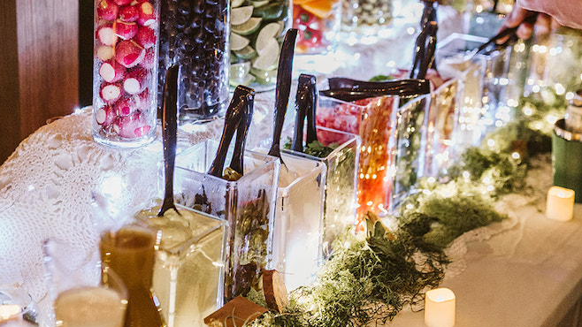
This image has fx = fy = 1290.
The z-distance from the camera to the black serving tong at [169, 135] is 134.2 centimeters.
